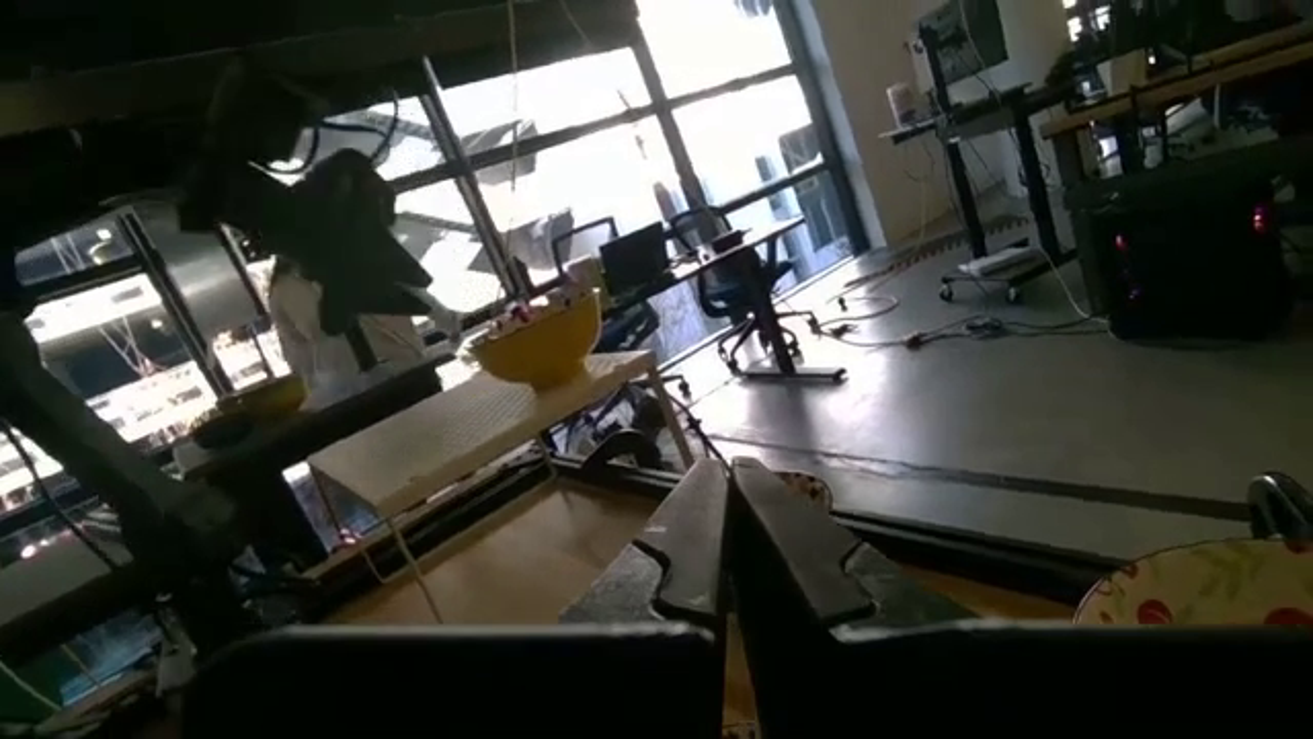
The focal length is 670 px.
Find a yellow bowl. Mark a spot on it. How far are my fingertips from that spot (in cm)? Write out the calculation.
Where the fingertips would meet: at (732, 484), depth ≈ 10.9 cm
Yellow bowl: at (530, 358), depth ≈ 51.3 cm
Forward = object depth − fingertip depth = 51.3 − 10.9 = 40.4 cm
Right of the fingertips ≈ -11.7 cm
Down from the fingertips ≈ -2.8 cm
Straight-line distance = √(forward² + right² + down²) = √(40.4² + (-11.7)² + (-2.8)²) = 42.2 cm
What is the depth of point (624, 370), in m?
0.517
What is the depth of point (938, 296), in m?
3.957
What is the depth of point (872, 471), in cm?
233.6
